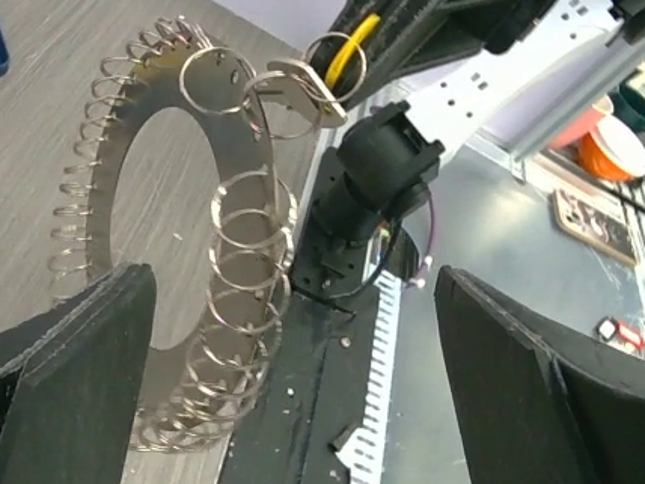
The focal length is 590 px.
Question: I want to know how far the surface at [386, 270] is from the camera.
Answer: 24.2 inches

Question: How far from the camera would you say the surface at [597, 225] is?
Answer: 33.8 inches

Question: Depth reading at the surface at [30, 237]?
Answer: 17.4 inches

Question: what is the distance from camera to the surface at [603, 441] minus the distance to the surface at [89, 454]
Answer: -1.4 inches

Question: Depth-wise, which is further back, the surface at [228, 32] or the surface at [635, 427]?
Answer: The surface at [228, 32]

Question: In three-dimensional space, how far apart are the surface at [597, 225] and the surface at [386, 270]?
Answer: 16.3 inches

